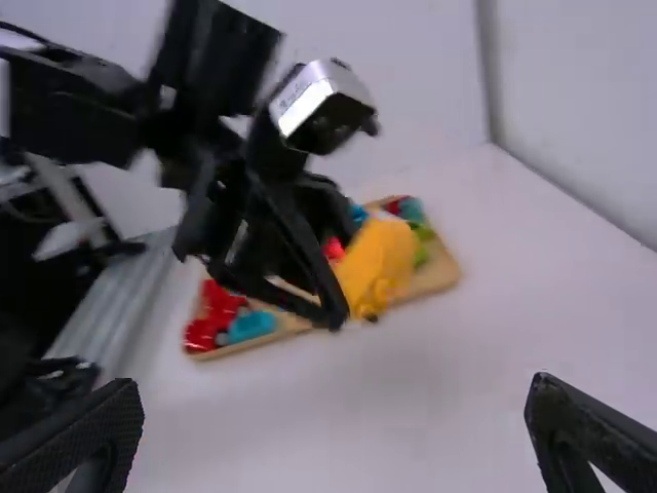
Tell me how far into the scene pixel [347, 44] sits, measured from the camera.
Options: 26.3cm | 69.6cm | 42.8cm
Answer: 69.6cm
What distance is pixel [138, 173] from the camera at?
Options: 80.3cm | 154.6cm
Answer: 80.3cm
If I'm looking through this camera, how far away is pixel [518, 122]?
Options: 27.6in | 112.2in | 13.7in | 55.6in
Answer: 27.6in
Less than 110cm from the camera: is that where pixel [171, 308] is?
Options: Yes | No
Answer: Yes
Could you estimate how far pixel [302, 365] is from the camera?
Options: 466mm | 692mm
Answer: 466mm
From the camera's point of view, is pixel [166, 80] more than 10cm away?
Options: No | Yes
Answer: Yes
